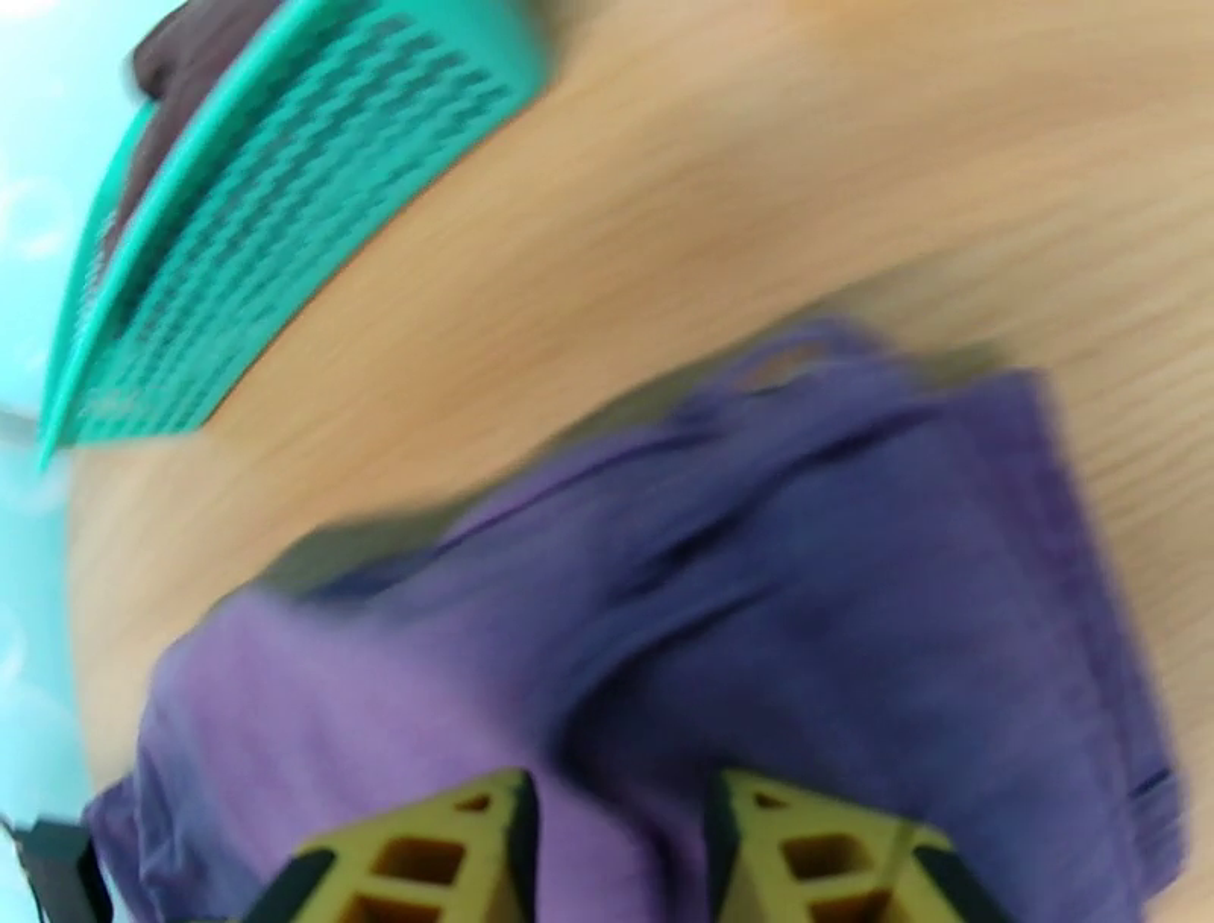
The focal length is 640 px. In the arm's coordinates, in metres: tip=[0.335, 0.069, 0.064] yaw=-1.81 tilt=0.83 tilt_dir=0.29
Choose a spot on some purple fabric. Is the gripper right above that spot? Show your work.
Purple fabric: at (625, 668)
Going straight down, the gripper lands at: (748, 736)
Error right in the image ≈ -0.018 m
Error up in the image ≈ 0.018 m
Image right, in the arm's axes = (cos(yaw), sin(yaw)) = (cos(-1.81), sin(-1.81)) = (-0.237, -0.972)
Image up, in the arm's axes = (-sin(yaw), cos(yaw)) = (0.972, -0.237)
Move = error right × image right + error up × image up = -0.018 × (-0.237, -0.972) + 0.018 × (0.972, -0.237) = (0.022, 0.013) m
Goal = tip + move = (0.335, 0.069) + (0.022, 0.013) = (0.357, 0.082) m
Distance to move = √(0.022² + 0.013²) = 0.026 m
Lined up (within 0.02 m)? 0.026 ≥ 0.02, so no
